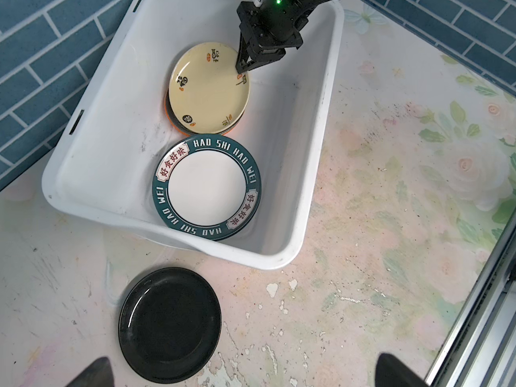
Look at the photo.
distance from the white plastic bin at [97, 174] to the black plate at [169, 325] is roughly 9.0 in
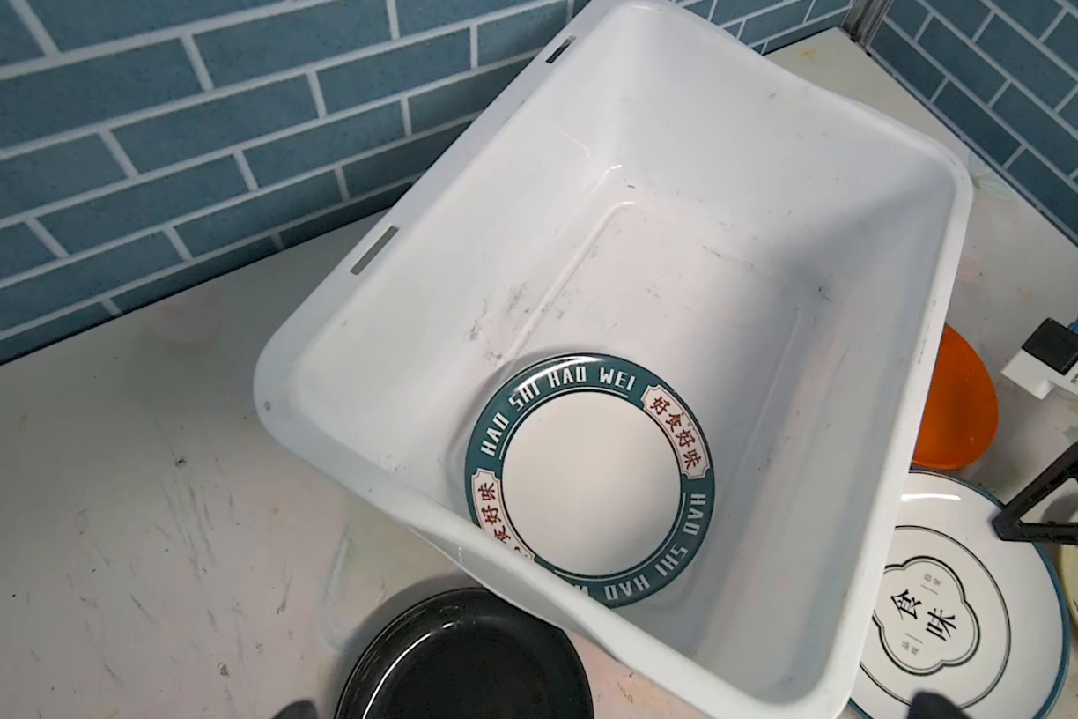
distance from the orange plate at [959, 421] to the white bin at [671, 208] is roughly 12.2 in
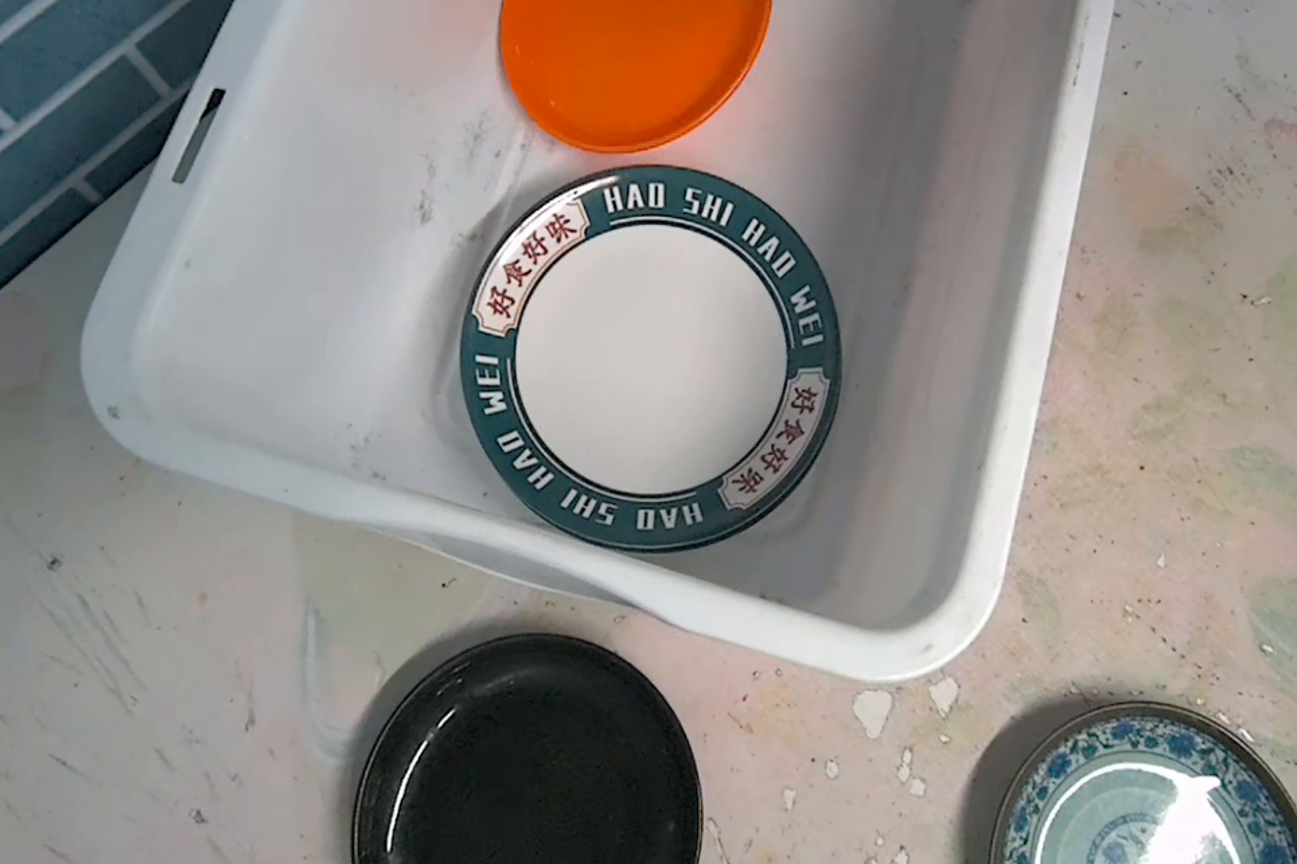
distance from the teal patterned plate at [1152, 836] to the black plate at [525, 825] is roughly 11.3 in
